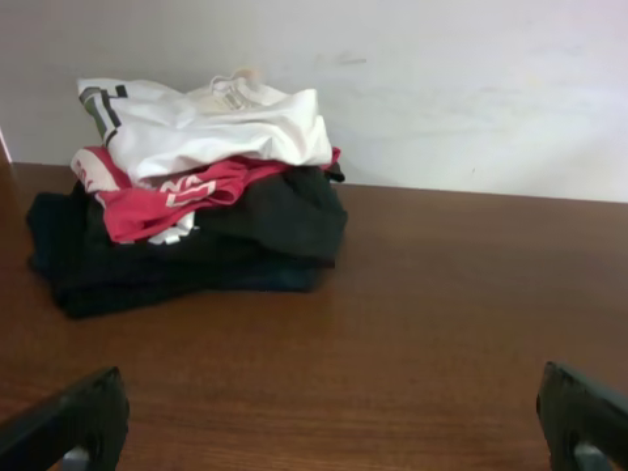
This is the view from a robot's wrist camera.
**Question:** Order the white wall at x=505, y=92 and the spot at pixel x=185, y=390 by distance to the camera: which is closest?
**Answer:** spot at pixel x=185, y=390

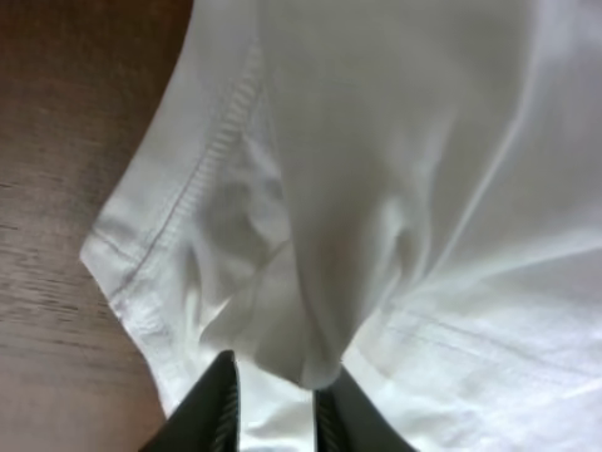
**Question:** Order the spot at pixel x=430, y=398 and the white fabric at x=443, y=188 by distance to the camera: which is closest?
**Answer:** white fabric at x=443, y=188

